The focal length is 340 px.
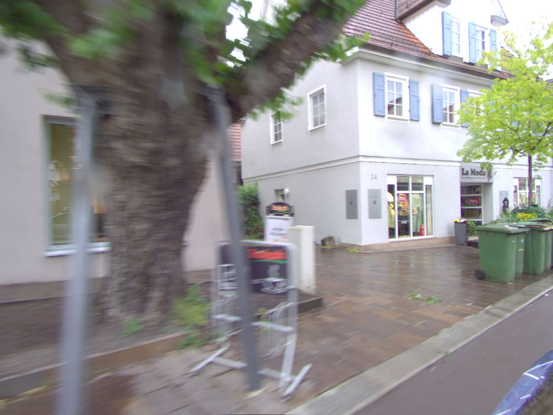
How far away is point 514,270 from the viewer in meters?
6.90

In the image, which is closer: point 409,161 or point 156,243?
point 156,243

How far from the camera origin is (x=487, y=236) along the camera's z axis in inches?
278

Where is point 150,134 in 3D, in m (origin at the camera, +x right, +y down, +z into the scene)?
(-0.89, -0.50, 2.37)

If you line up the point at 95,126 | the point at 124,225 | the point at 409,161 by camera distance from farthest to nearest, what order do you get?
the point at 409,161 > the point at 124,225 > the point at 95,126

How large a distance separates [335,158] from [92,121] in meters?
10.0

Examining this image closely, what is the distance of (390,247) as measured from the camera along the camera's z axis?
11.5 m

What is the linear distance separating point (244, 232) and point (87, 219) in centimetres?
119

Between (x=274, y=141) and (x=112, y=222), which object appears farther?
(x=274, y=141)

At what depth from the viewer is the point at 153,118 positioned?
7.58 ft

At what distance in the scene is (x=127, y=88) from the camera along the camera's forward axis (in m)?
2.14

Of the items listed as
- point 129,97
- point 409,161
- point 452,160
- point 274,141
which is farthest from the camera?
point 274,141

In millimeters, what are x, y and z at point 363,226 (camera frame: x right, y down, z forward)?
(2740, 564, 11018)

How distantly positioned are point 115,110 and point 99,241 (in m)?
0.89

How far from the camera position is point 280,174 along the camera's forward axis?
606 inches

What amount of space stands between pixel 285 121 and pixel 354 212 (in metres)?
8.06

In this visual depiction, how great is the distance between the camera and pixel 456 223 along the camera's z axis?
1311cm

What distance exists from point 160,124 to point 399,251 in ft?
35.1

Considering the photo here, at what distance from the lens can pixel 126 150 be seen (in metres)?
2.54

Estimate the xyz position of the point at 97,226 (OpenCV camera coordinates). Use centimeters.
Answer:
(-127, 13, 237)

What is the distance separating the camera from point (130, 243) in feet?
10.7

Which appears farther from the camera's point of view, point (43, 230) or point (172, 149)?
point (43, 230)

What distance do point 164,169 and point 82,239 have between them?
0.78 m
